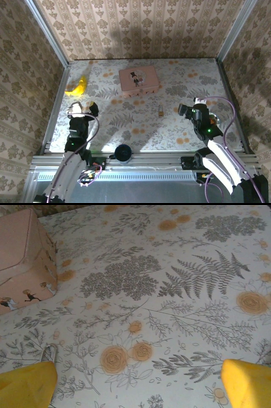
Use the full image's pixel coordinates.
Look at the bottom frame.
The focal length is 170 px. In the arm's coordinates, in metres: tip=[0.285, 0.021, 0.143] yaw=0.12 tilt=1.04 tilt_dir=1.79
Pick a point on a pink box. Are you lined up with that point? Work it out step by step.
Pink box: pixel (21, 260)
Where the gripper would land, going straight down: (156, 394)
Error right in the image ≈ -0.178 m
Error up in the image ≈ 0.171 m
Image right, in the arm's axes = (cos(yaw), sin(yaw)) = (cos(0.12), sin(0.12)) = (0.993, 0.120)
Image up, in the arm's axes = (-sin(yaw), cos(yaw)) = (-0.120, 0.993)
Move = error right × image right + error up × image up = -0.178 × (0.993, 0.120) + 0.171 × (-0.120, 0.993) = (-0.197, 0.148) m
New position = tip + move = (0.285, 0.021) + (-0.197, 0.148) = (0.088, 0.169) m
Length of the move = √((-0.197)² + 0.148²) = 0.246 m
Lined up (within 0.02 m)? 0.246 ≥ 0.02, so no
